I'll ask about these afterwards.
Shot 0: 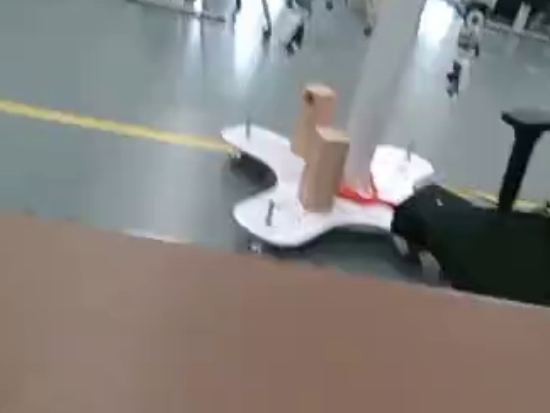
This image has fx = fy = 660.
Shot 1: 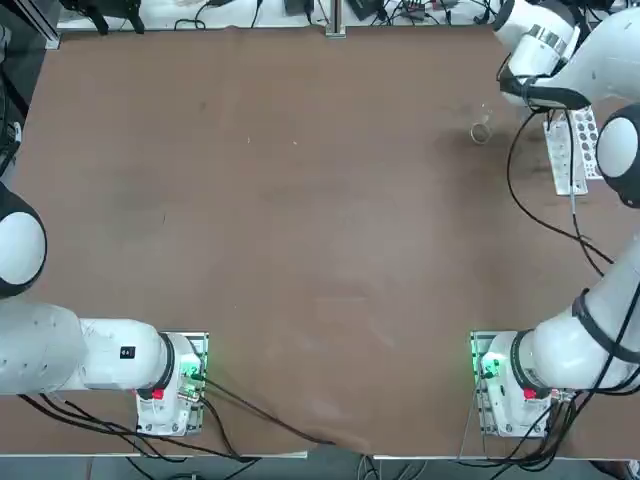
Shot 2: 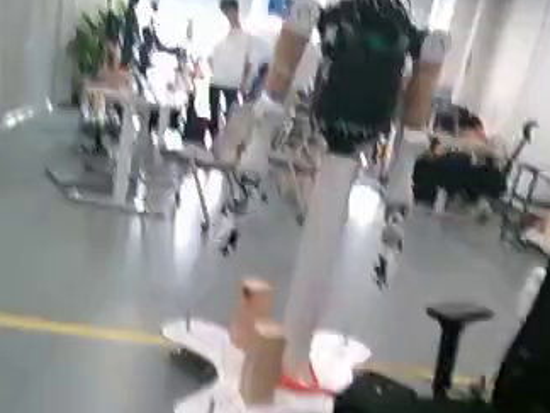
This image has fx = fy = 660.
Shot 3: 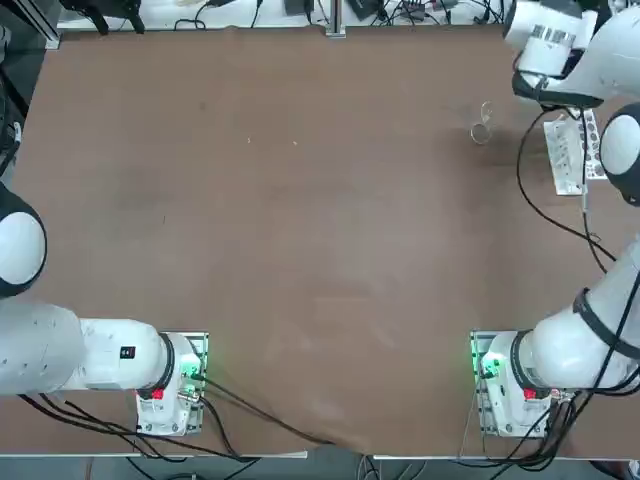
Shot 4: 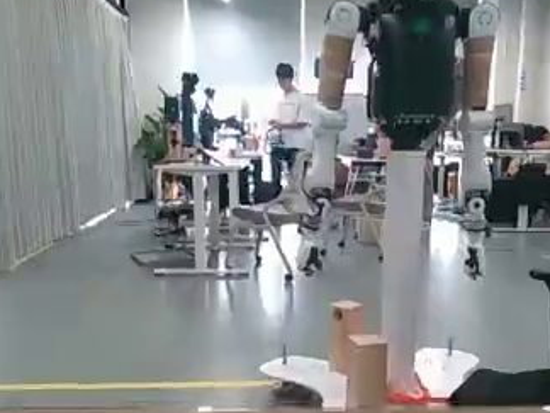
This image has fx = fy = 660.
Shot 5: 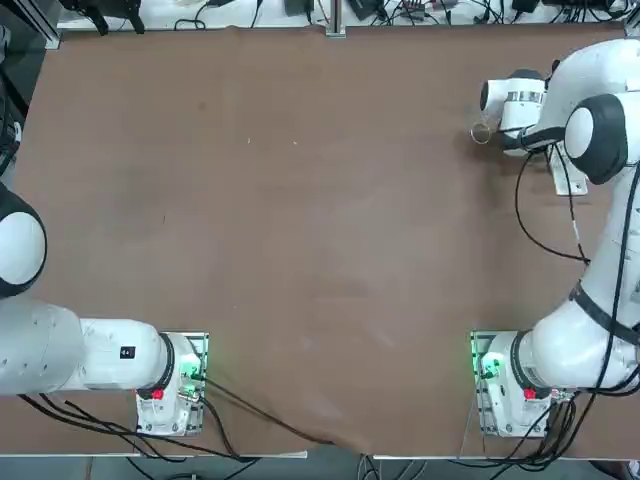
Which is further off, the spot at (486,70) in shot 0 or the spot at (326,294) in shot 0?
spot at (486,70) in shot 0
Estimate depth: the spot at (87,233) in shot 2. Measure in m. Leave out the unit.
3.86
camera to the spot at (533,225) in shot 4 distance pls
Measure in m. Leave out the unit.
6.77
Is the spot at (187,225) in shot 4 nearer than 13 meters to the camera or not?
yes
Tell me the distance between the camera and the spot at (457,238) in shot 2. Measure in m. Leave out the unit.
5.96
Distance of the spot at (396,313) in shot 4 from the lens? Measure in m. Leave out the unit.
2.09
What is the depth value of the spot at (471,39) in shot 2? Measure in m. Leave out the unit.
7.07
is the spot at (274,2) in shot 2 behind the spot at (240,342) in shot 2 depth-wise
yes
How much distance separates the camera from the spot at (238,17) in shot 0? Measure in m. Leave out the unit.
4.55
